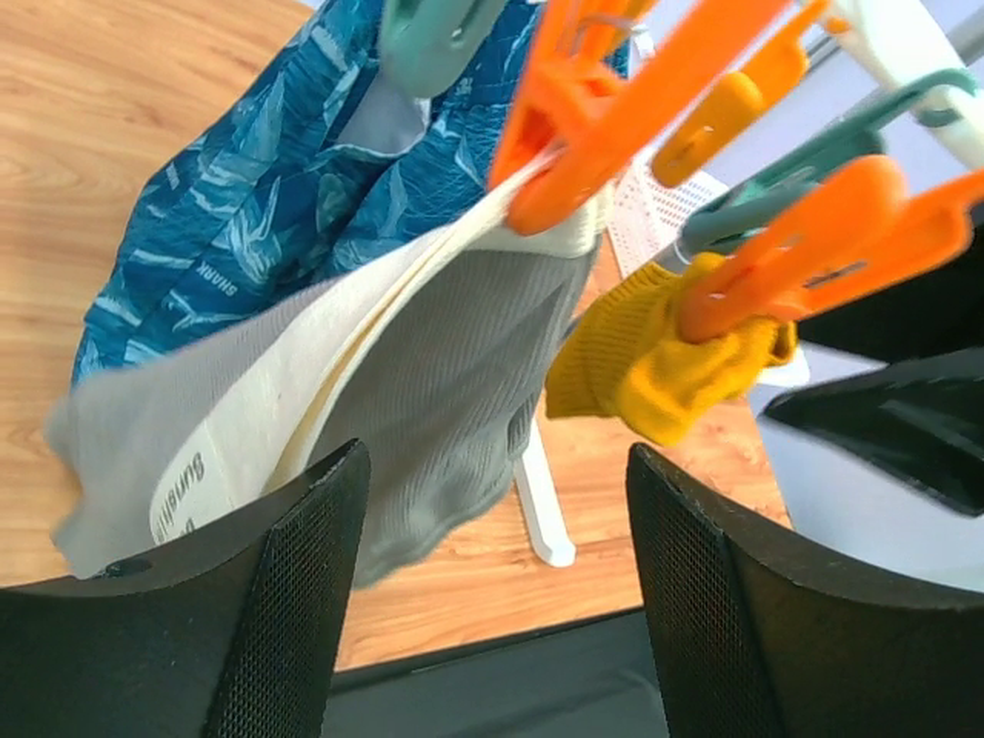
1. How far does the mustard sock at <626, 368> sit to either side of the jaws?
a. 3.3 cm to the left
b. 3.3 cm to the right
b. 3.3 cm to the right
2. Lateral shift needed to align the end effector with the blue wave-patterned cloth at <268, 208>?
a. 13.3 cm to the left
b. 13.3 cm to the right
a. 13.3 cm to the left
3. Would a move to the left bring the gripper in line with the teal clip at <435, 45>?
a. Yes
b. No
a. Yes
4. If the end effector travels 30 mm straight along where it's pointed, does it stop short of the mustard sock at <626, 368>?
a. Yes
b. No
b. No
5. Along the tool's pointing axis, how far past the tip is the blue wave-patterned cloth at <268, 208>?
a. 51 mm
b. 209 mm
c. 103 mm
b. 209 mm
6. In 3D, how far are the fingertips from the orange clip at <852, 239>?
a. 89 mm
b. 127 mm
a. 89 mm
